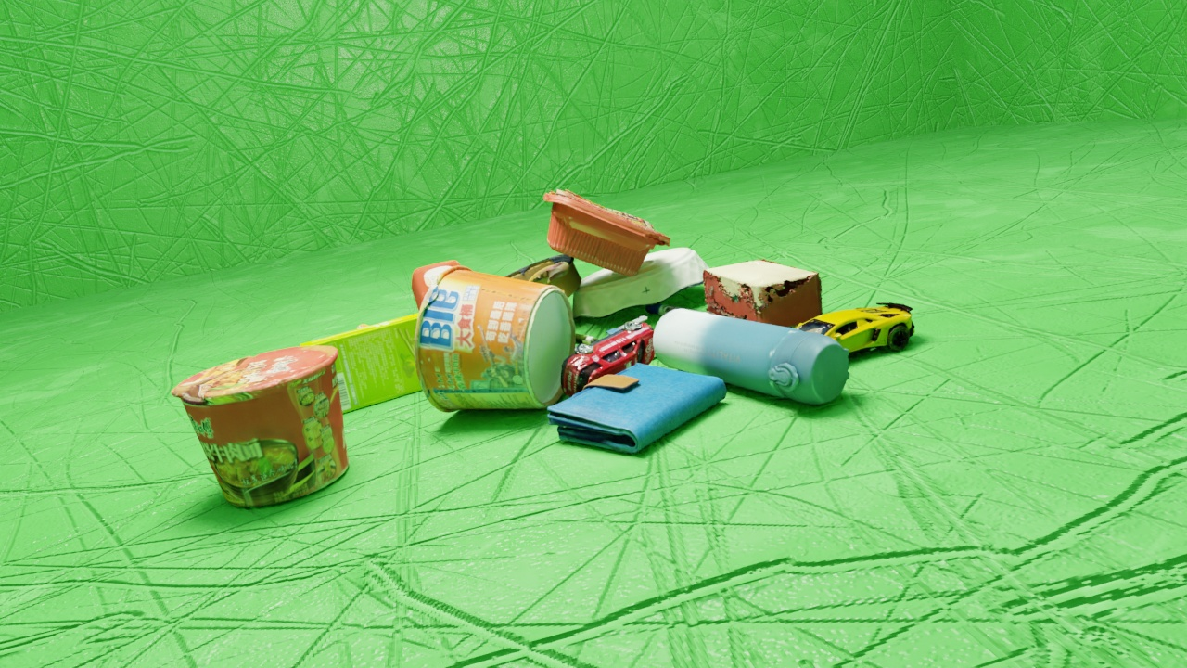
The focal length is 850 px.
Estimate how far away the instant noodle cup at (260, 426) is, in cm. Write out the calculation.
Edges: (171, 393), (338, 354)
Physical size across the line of sight: about 15.2 cm
Apparent size = sqrt((338 - 171)^2 + (393 - 354)^2) = 171 px
Depth = focal length * physical size / apparent size = 850 * 15.2 / 171 = 75.6 cm
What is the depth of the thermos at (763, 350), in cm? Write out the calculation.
Edges: (653, 334), (849, 376)
Physical size across the line of sight: about 18.6 cm
Apparent size = sqrt((849 - 653)^2 + (376 - 334)^2) = 200 px
Depth = focal length * physical size / apparent size = 850 * 18.6 / 200 = 79.1 cm
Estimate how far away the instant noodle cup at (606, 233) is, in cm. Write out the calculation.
Edges: (543, 195), (669, 243)
Physical size across the line of sight: about 17.7 cm
Apparent size = sqrt((669 - 543)^2 + (243 - 195)^2) = 135 px
Depth = focal length * physical size / apparent size = 850 * 17.7 / 135 = 111.4 cm
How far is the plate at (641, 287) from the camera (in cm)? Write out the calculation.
Edges: (573, 306), (706, 264)
Physical size across the line of sight: about 19.7 cm
Apparent size = sqrt((706 - 573)^2 + (306 - 264)^2) = 139 px
Depth = focal length * physical size / apparent size = 850 * 19.7 / 139 = 120.5 cm
